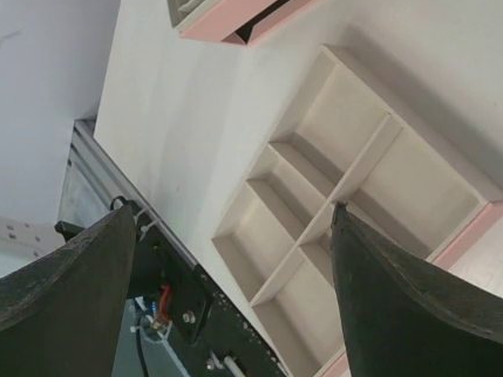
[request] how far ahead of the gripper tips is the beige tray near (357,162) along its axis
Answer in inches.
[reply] 5.5 inches
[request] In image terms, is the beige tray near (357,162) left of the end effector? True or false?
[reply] false
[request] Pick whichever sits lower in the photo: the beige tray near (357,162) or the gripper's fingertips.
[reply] the gripper's fingertips
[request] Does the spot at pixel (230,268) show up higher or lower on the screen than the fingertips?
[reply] lower
